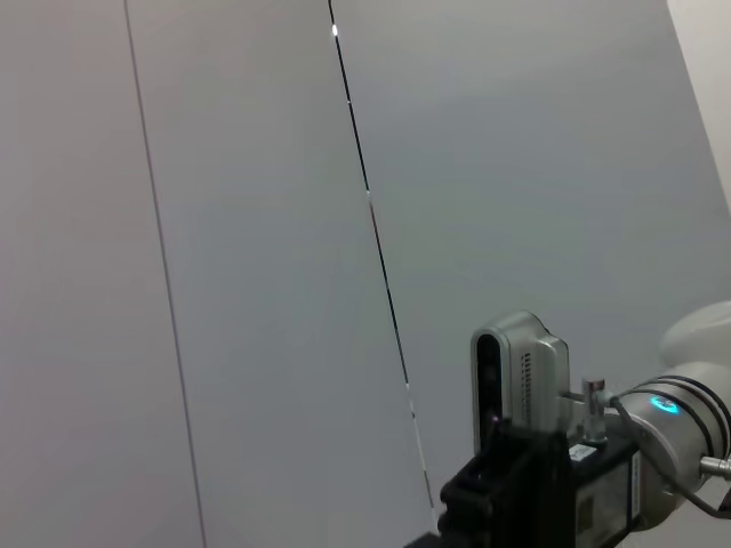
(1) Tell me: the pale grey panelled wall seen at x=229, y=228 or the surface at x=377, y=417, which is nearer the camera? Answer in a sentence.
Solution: The pale grey panelled wall seen at x=229, y=228 is closer.
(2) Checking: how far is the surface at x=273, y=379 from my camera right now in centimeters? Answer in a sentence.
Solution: It's about 65.5 centimetres away.
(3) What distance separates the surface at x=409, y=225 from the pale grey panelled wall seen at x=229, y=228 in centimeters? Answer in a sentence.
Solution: That's roughly 32.7 centimetres.
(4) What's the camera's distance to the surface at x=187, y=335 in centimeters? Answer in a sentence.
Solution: It's 56.9 centimetres away.
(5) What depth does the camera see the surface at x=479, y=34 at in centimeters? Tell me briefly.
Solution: Depth: 88.5 centimetres.
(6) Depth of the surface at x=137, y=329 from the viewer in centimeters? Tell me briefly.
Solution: Approximately 52.3 centimetres.
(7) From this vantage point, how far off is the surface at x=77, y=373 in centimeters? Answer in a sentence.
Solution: It's 46.7 centimetres away.
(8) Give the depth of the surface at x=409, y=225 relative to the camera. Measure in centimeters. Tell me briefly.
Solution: 92.0 centimetres from the camera.
